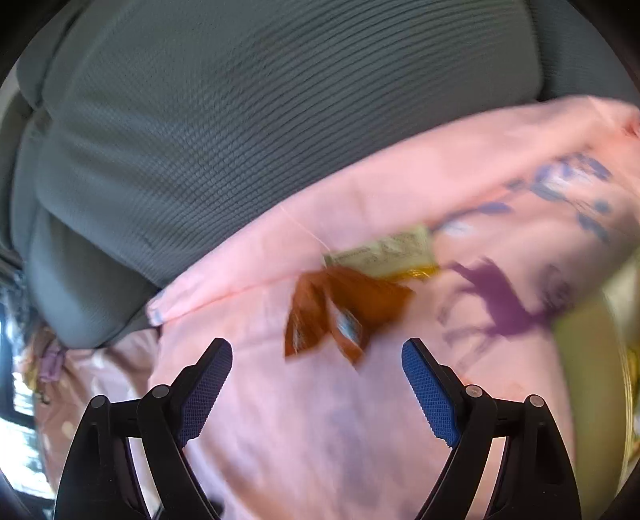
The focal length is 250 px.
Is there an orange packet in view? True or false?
true
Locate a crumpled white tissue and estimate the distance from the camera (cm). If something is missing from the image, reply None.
None
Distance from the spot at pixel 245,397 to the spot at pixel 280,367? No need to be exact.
5 cm
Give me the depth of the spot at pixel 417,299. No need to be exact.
17 cm
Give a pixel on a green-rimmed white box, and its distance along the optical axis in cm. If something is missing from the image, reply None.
None
